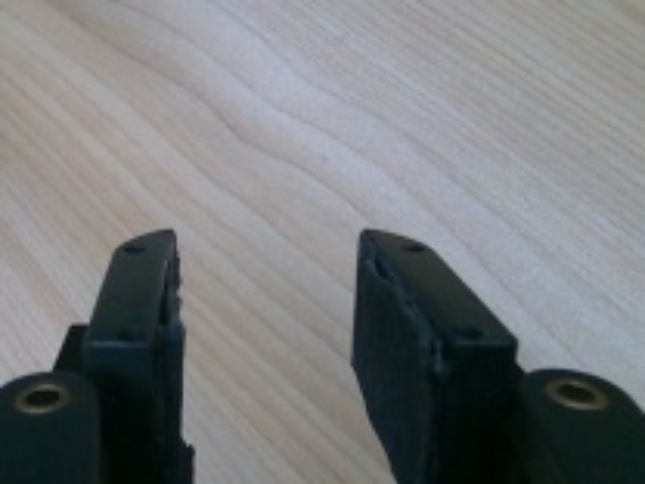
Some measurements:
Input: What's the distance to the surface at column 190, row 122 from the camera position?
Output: 20.1cm.
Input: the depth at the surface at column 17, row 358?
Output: 17.6cm.
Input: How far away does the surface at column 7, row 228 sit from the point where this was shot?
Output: 18.8cm.
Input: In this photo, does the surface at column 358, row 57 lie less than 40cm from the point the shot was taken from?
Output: Yes.
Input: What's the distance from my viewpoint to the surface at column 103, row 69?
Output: 20.7cm.
